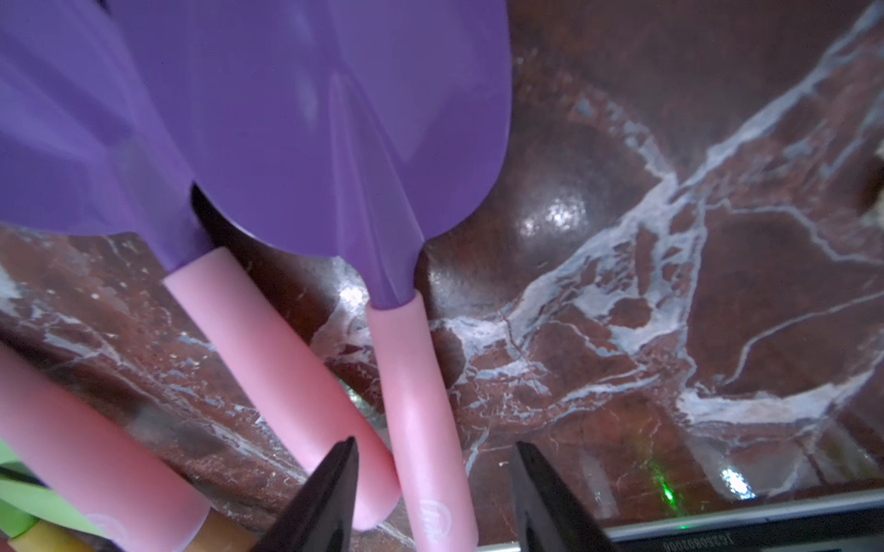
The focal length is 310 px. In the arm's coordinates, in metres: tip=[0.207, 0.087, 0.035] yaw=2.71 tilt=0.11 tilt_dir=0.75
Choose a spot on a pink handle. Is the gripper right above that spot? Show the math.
Pink handle: at (415, 382)
Going straight down, the gripper lands at: (434, 436)
Offset right in the picture ≈ -0.006 m
Offset up in the picture ≈ 0.018 m
Picture right, in the arm's axes = (cos(yaw), sin(yaw)) = (cos(2.71), sin(2.71)) = (-0.908, 0.418)
Picture up, in the arm's axes = (-sin(yaw), cos(yaw)) = (-0.418, -0.908)
Move = offset right * picture right + offset up * picture up = -0.006 * (-0.908, 0.418) + 0.018 * (-0.418, -0.908) = (-0.002, -0.019) m
Goal = tip + move = (0.207, 0.087) + (-0.002, -0.019) = (0.205, 0.068) m
Length of the move = sqrt((-0.002)^2 + (-0.019)^2) = 0.019 m
Lined up (within 0.02 m)? 0.019 < 0.02, so yes
